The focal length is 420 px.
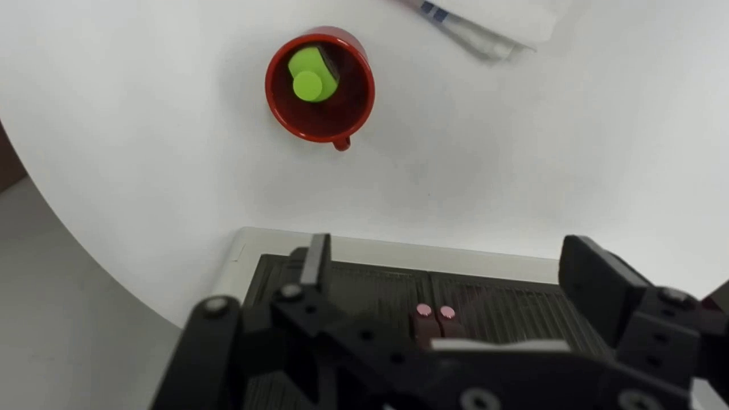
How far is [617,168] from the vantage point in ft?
1.456

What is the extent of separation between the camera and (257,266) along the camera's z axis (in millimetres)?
438

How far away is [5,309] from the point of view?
2.354ft

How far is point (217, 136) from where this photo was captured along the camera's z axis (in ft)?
1.486

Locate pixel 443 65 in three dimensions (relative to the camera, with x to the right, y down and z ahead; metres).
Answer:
(0.075, -0.136, 0.403)

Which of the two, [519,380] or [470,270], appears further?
[470,270]

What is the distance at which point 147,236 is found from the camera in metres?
0.526

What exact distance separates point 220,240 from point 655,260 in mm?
531

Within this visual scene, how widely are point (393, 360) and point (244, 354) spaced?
43 mm

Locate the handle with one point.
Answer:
(342, 143)

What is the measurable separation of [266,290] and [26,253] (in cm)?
70.5

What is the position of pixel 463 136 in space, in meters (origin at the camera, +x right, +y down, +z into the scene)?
(0.102, -0.073, 0.436)

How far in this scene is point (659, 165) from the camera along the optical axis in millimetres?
440

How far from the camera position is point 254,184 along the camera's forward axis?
1.573ft

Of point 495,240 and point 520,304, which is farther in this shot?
point 495,240

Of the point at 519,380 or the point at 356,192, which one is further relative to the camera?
the point at 356,192

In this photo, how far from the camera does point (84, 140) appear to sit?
46.2cm

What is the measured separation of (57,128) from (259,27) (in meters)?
0.257
